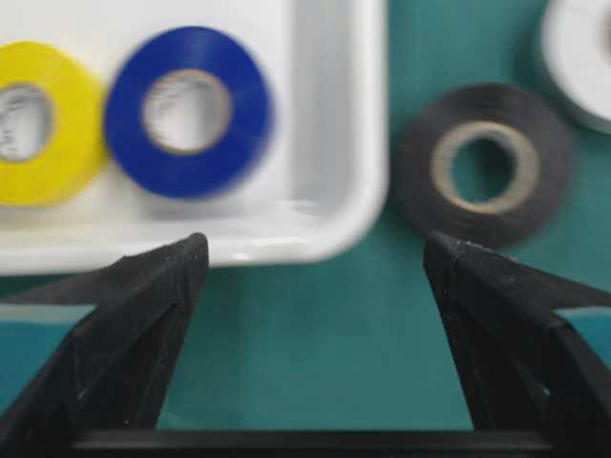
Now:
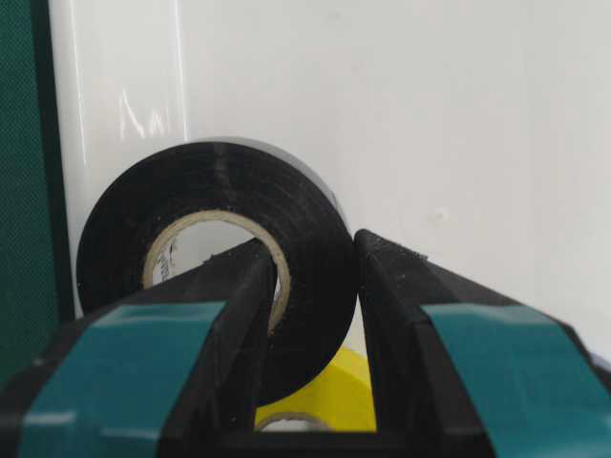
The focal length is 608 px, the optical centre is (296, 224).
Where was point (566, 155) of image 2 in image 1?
out of view
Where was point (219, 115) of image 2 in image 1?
out of view
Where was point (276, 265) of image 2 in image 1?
moved
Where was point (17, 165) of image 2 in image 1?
out of view
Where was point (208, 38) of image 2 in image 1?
out of view
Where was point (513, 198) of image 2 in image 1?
out of view
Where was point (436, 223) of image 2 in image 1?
out of view
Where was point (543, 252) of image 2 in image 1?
out of view
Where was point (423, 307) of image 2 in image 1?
on the gripper
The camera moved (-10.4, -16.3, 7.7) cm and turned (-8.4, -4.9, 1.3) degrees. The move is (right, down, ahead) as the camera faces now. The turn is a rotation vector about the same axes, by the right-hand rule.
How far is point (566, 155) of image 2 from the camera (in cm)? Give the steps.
Same point in image 1: out of view, so can't triangulate
Depth by eye: about 18.4 cm
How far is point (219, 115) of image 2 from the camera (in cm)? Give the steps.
Same point in image 1: out of view, so can't triangulate
Depth by eye: about 20.9 cm
